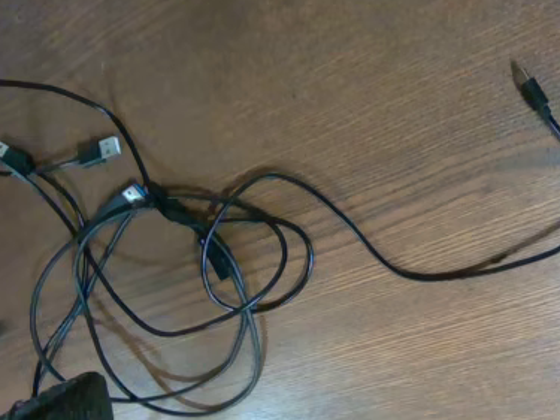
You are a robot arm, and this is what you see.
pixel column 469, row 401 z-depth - 30.6 centimeters
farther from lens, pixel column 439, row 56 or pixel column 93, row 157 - Pixel column 93, row 157
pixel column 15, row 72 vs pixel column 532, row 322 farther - Pixel column 15, row 72
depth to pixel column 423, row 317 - 30.2 centimeters
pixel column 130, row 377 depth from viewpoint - 40.8 centimeters
